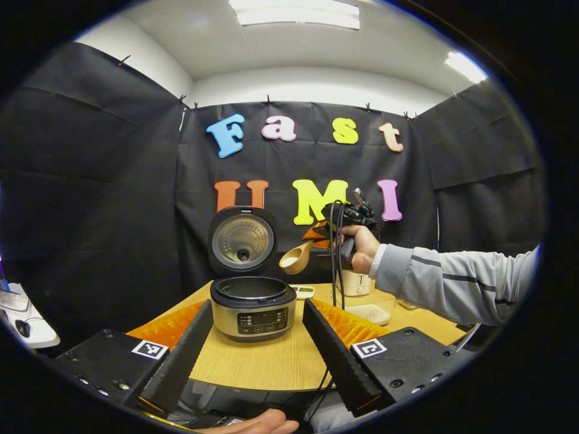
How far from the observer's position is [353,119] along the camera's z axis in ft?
3.973

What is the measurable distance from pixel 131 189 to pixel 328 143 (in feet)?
3.959

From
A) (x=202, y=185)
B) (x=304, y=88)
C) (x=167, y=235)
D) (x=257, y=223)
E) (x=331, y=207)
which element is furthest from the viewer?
(x=304, y=88)

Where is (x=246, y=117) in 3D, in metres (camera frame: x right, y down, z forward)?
(-0.276, -0.791, 1.147)

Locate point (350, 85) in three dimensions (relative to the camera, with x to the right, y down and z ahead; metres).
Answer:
(0.650, -1.447, 1.388)

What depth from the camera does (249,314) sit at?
0.378m

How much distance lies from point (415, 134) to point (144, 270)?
85.28 inches

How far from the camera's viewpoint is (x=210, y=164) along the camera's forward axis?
3.582 ft

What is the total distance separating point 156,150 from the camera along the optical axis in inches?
33.37

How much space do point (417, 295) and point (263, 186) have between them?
1.006 meters

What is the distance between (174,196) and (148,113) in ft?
2.091

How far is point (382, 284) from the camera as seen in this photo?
30.2 cm

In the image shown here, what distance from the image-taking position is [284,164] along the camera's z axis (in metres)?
1.145

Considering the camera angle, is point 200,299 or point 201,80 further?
point 201,80

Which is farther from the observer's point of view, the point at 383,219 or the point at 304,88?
the point at 304,88

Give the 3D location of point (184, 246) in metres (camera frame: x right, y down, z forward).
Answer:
(-0.619, 0.200, 1.013)

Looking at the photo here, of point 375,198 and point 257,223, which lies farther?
point 375,198

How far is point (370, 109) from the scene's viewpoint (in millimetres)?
1231

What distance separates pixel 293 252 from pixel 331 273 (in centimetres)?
65.1

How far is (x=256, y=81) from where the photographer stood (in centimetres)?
159.7

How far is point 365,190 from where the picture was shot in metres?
1.157

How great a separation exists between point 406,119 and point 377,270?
166.7 centimetres

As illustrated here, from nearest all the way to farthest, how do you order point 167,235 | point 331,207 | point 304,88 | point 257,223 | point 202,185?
point 331,207 → point 257,223 → point 167,235 → point 202,185 → point 304,88
